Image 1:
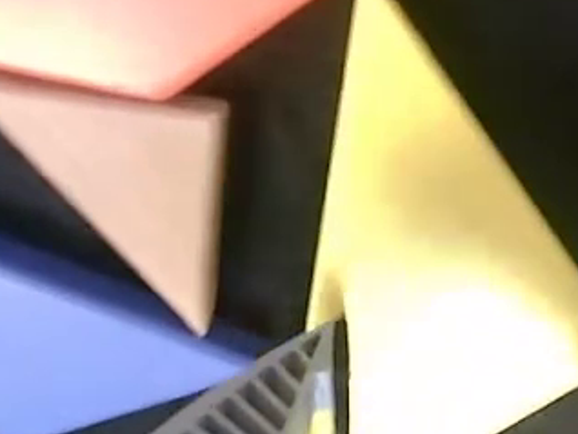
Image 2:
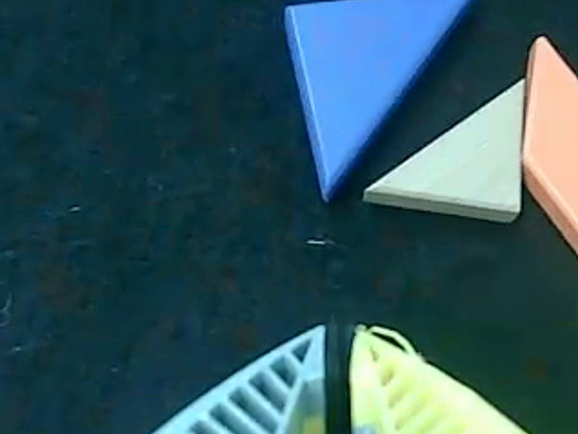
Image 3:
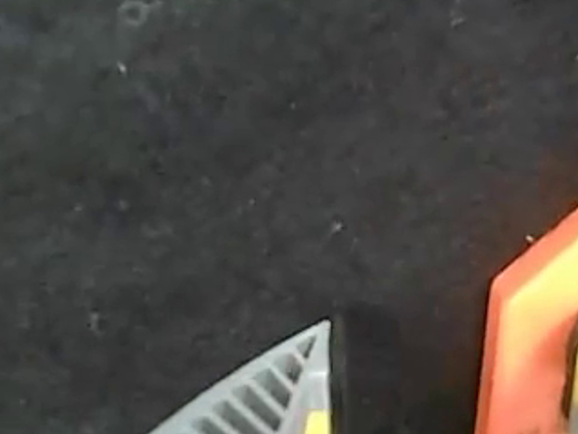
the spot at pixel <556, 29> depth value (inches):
4.3
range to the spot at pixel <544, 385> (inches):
4.8
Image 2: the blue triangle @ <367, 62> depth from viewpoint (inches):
7.6
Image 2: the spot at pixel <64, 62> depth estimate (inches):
7.8
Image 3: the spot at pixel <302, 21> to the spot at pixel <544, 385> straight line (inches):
2.5
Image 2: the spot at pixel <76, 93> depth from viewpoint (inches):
7.7
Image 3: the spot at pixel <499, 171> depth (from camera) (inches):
4.6
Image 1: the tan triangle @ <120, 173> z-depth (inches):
4.8
